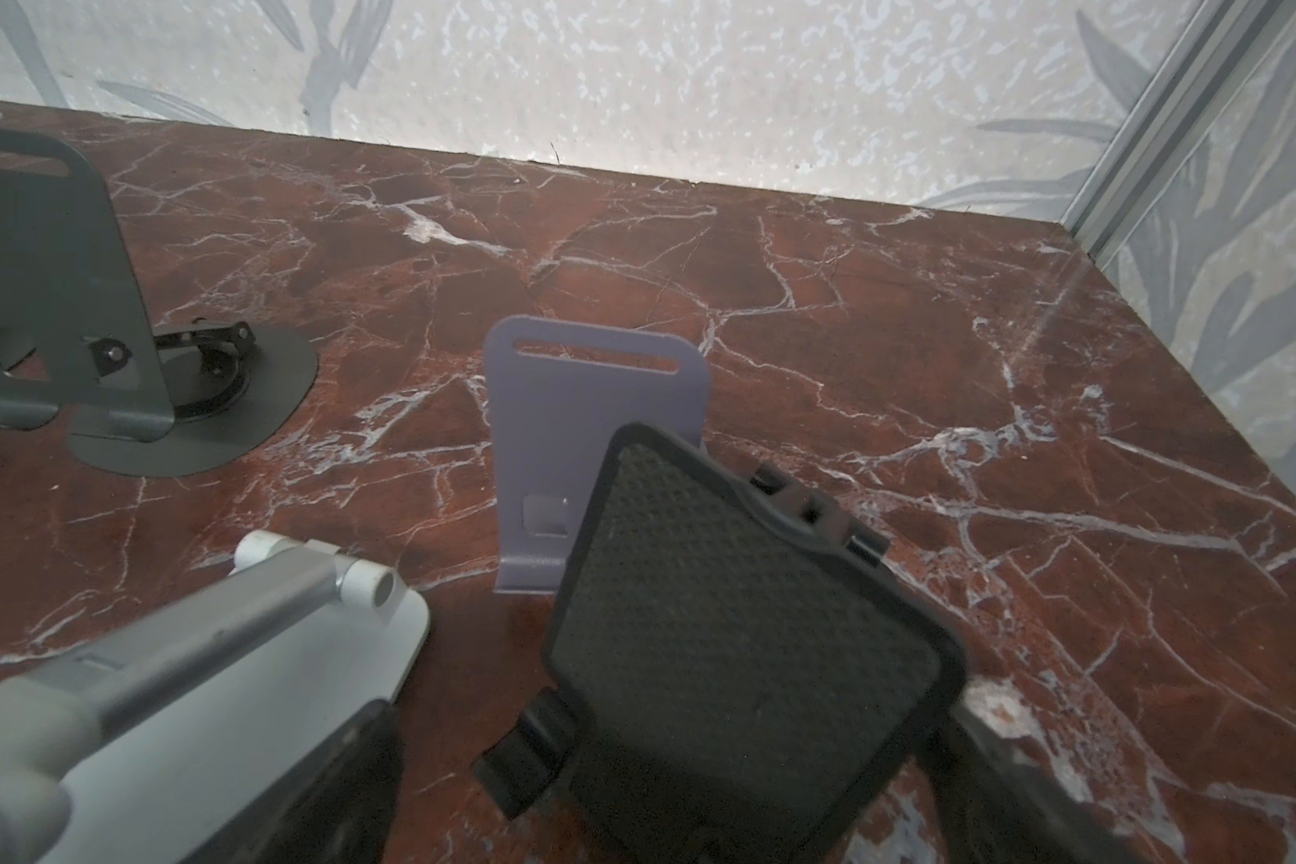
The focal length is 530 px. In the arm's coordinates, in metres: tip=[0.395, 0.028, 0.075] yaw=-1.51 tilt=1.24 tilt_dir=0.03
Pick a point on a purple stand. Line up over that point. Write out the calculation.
Purple stand: pixel (590, 423)
Going straight down, the gripper lands at: (639, 769)
Gap right in the image ≈ -0.016 m
Gap up in the image ≈ 0.070 m
Image right, in the arm's axes = (cos(yaw), sin(yaw)) = (cos(-1.51), sin(-1.51)) = (0.061, -0.998)
Image up, in the arm's axes = (-sin(yaw), cos(yaw)) = (0.998, 0.061)
Move = gap right · image right + gap up · image up = -0.016 · (0.061, -0.998) + 0.070 · (0.998, 0.061) = (0.069, 0.020) m
Goal = tip + move = (0.395, 0.028) + (0.069, 0.020) = (0.464, 0.048) m
Length of the move = √(0.069² + 0.020²) = 0.072 m
Lined up to begin with (within 0.02 m)? 0.072 ≥ 0.02, so no
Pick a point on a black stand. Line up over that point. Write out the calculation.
Black stand: pixel (736, 601)
Going straight down, the gripper lands at: (639, 769)
Gap right in the image ≈ 0.014 m
Gap up in the image ≈ 0.015 m
Image right, in the arm's axes = (cos(yaw), sin(yaw)) = (cos(-1.51), sin(-1.51)) = (0.061, -0.998)
Image up, in the arm's axes = (-sin(yaw), cos(yaw)) = (0.998, 0.061)
Move = gap right · image right + gap up · image up = 0.014 · (0.061, -0.998) + 0.015 · (0.998, 0.061) = (0.016, -0.013) m
Goal = tip + move = (0.395, 0.028) + (0.016, -0.013) = (0.411, 0.015) m
Length of the move = √(0.016² + (-0.013)²) = 0.021 m
Lined up to begin with (within 0.02 m)? 0.021 ≥ 0.02, so no
